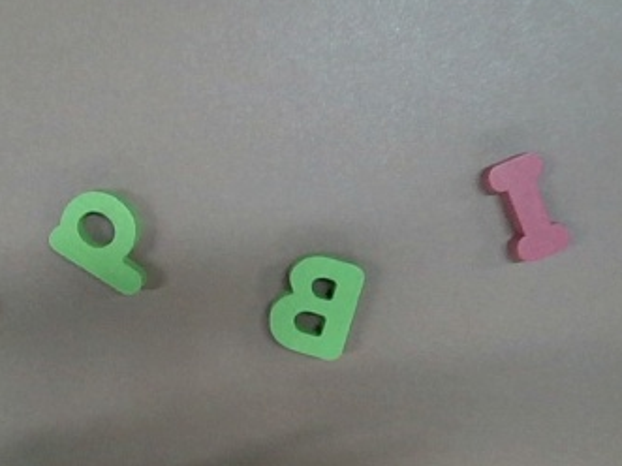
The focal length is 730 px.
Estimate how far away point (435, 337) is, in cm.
23.2
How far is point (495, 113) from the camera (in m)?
0.22
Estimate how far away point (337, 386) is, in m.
0.23
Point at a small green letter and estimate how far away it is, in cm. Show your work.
Location: (327, 286)
Edge pixels: (301, 351), (329, 257)
Apparent size = √((329 − 301)² + (351 − 257)²) = 98 px
True size ≈ 3.0 cm
Depth = focal length × true size / apparent size = 730 × 3.0 / 98 = 22.3 cm
